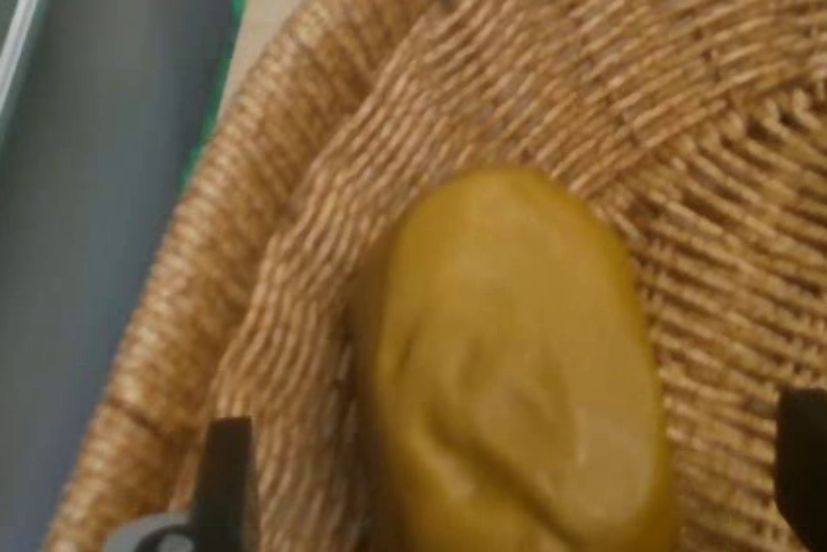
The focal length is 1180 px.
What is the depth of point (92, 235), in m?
0.646
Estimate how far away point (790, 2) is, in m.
0.245
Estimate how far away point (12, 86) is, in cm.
47.8
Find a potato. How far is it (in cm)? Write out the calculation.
Position in the image: (517, 451)
Edges: (361, 416), (658, 385)
Size in the image = √((658 − 361)² + (416 − 385)²) = 299 px
Actual size ≈ 5.0 cm
Depth = focal length × actual size / size in the image = 1180 × 5.0 / 299 = 19.7 cm
